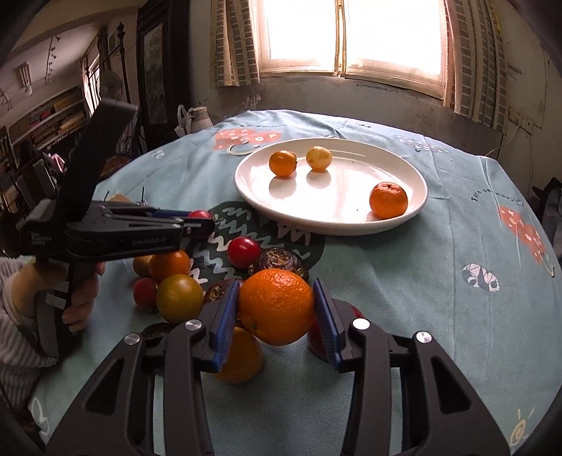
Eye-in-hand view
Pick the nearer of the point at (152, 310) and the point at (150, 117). I'd say the point at (152, 310).
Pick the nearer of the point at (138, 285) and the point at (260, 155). I'd say the point at (138, 285).
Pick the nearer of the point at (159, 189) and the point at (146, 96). I'd say the point at (159, 189).
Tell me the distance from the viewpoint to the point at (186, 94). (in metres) The point at (186, 94) sits about 1.290 meters away.
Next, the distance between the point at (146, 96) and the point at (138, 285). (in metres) Roughly 1.917 meters in a straight line.
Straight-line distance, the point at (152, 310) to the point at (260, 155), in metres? They're about 0.270 meters apart.
